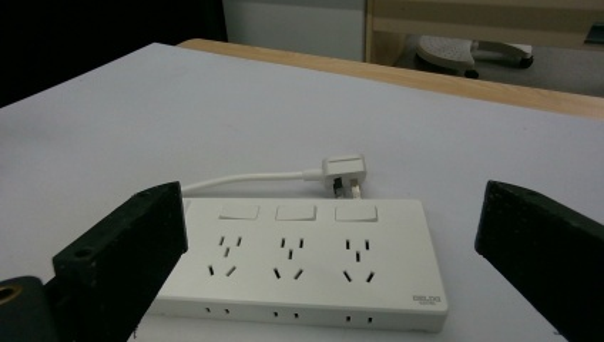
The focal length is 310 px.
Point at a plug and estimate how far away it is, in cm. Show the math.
Pixel: (345, 170)
Edges: (324, 175), (365, 175)
Size in the image = 365 - 324 = 41 px
Physical size: about 3.5 cm
Depth = focal length * physical size / size in the image = 310 * 3.5 / 41 = 26.5 cm
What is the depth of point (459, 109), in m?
0.360
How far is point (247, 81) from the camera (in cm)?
46.5
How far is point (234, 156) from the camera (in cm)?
33.0
